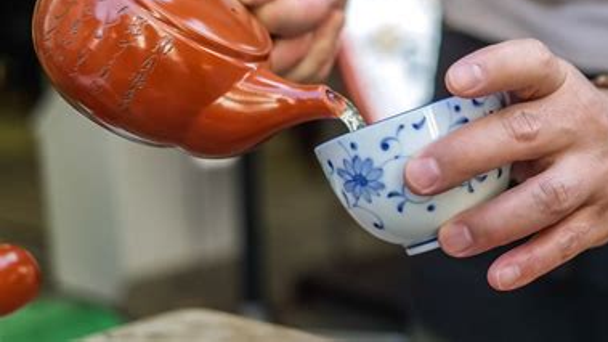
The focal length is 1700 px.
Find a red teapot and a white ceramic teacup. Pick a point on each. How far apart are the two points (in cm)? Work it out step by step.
Red teapot: pixel (164, 52), depth: about 68.0 cm
White ceramic teacup: pixel (384, 172), depth: about 66.3 cm
Offset in the image plane: about 10.0 cm
Depth offset = 68.0 - 66.3 = 1.7 cm
Total distance = sqrt(offset in the image plane^2 + depth offset^2) = sqrt(10.0^2 + 1.7^2) = 10.1 cm
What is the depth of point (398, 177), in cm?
66.3
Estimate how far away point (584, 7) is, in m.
0.956
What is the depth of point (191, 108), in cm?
69.7
